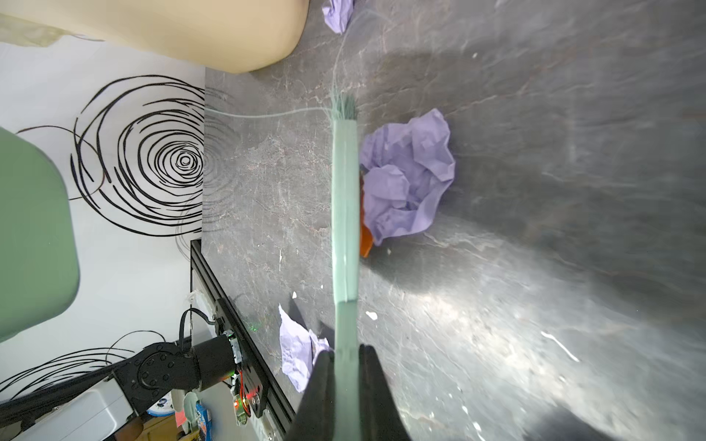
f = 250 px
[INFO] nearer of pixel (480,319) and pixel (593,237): Pixel (593,237).
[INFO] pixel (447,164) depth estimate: 14 cm.
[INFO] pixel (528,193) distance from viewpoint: 12 cm.
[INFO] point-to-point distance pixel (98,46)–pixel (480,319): 64 cm.
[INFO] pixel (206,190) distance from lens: 50 cm.
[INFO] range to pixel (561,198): 11 cm.
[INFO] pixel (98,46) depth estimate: 41 cm.
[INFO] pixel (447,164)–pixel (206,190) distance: 50 cm.
